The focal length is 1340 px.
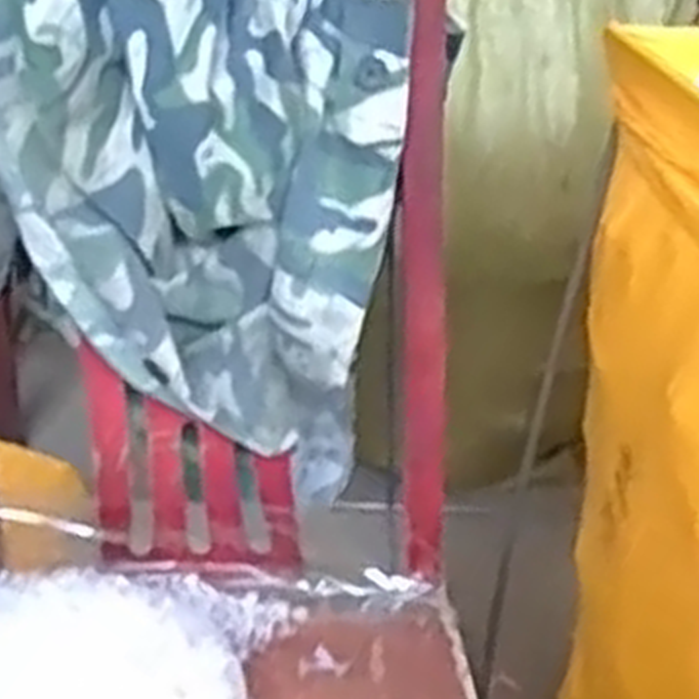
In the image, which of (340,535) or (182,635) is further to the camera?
(340,535)

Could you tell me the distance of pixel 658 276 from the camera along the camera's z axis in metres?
0.892

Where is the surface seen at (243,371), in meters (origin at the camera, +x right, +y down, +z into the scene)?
(-0.068, 0.014, 0.851)

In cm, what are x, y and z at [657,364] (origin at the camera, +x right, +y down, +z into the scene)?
(19.9, 0.8, 88.9)

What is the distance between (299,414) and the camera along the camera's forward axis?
2.781 feet

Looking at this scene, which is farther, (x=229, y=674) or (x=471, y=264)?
(x=471, y=264)

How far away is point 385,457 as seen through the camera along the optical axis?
1008 millimetres

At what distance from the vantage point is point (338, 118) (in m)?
0.788

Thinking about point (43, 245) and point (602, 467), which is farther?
point (602, 467)

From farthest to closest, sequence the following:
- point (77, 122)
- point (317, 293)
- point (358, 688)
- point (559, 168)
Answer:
point (559, 168)
point (358, 688)
point (317, 293)
point (77, 122)

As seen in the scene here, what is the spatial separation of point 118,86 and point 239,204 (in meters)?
0.098

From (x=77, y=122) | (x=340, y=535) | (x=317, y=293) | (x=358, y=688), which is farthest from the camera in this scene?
(x=340, y=535)

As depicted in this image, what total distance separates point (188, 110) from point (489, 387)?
1050 millimetres

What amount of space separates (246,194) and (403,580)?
33.6cm

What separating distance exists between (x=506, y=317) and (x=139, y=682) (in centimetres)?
95.3

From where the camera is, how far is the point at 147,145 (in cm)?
75.4

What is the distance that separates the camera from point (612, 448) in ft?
3.103

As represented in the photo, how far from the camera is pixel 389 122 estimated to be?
2.584 feet

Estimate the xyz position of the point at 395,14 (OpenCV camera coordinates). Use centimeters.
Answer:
(2.7, -19.6, 77.4)

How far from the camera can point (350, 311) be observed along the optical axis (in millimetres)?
806

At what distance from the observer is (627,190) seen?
937 millimetres

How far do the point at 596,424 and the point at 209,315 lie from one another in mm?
313

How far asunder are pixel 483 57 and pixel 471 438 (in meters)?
0.497
